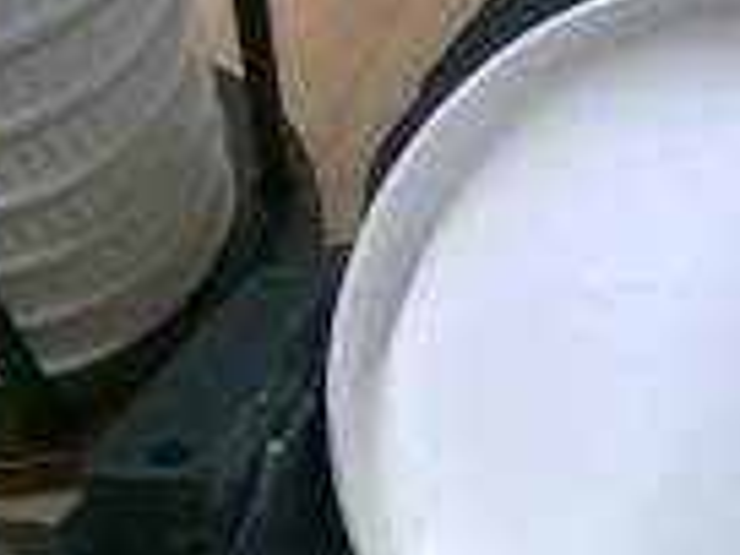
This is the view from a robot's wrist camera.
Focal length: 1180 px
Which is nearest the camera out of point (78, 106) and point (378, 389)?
Point (378, 389) is closer to the camera.

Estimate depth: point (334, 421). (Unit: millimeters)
It's about 76mm away.

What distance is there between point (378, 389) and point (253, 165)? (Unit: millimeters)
Best guess: 180mm.

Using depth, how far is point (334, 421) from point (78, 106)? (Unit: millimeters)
Somewhere around 122mm.

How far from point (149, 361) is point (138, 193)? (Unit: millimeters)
Roughly 36mm in a straight line.

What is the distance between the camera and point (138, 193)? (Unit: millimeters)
Close to 208mm.

